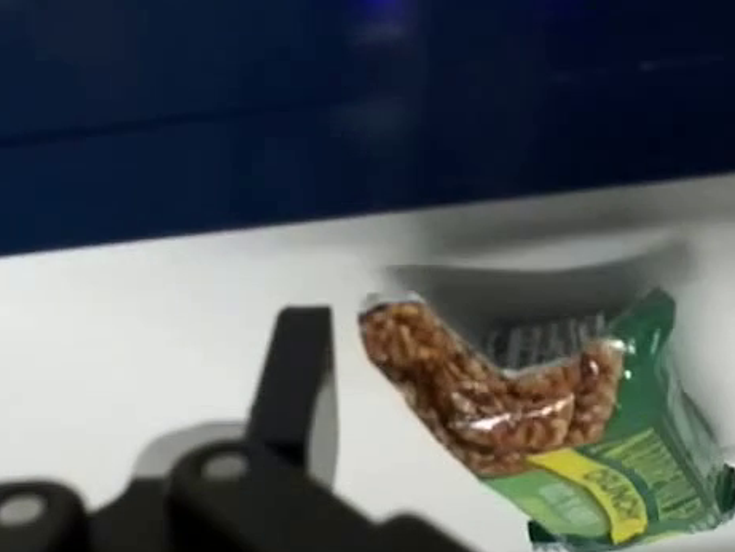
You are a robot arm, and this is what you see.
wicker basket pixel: No wicker basket in this image
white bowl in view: 0
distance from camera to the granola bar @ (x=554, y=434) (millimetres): 203
